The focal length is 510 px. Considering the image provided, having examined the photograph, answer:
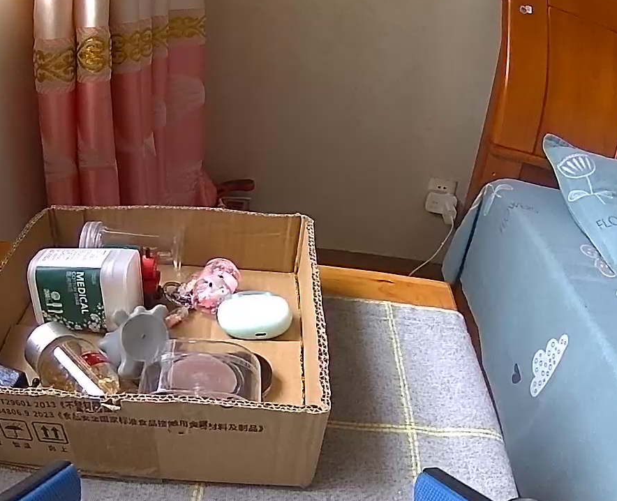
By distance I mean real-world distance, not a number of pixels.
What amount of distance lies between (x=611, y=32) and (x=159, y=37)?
43.83 inches

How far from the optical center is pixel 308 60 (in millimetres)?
1298

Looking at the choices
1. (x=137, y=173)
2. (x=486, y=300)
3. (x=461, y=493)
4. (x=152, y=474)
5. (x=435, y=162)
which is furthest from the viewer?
(x=435, y=162)

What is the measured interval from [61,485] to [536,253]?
0.988 m

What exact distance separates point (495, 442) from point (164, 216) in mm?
347

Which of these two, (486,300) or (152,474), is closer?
(152,474)

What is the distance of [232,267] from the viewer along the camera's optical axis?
0.447 metres

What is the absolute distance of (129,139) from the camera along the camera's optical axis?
2.535ft

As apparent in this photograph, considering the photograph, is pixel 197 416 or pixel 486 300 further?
pixel 486 300

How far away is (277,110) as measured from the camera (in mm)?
1361

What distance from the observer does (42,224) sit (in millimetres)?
438

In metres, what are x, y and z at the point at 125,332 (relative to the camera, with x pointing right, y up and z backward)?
(-0.113, -0.049, -0.305)

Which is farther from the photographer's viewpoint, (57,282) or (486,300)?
(486,300)

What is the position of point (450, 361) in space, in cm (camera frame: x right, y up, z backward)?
(12.7, -9.4, -44.3)

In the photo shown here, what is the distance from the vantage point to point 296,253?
0.502 m

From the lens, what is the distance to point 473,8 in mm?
1223

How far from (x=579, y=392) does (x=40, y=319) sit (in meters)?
0.744

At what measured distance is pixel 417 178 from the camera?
57.56 inches

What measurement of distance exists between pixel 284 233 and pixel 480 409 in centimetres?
23.7

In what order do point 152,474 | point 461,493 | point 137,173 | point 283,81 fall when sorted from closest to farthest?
point 461,493, point 152,474, point 137,173, point 283,81

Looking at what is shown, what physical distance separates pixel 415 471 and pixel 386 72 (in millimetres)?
1171

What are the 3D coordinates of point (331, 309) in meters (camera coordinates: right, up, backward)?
(0.021, -0.055, -0.485)

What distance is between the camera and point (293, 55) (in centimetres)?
129.0
